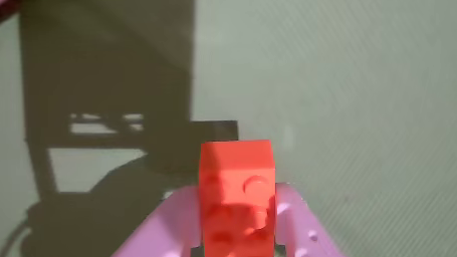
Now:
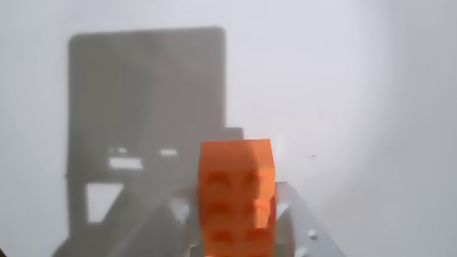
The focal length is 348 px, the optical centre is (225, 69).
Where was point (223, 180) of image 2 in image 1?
moved
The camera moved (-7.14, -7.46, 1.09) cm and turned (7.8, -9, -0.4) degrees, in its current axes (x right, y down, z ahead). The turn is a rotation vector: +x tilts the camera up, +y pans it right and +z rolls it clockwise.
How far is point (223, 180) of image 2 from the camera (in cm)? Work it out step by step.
In image 1: it moved, so can't triangulate
Depth: about 10.0 cm
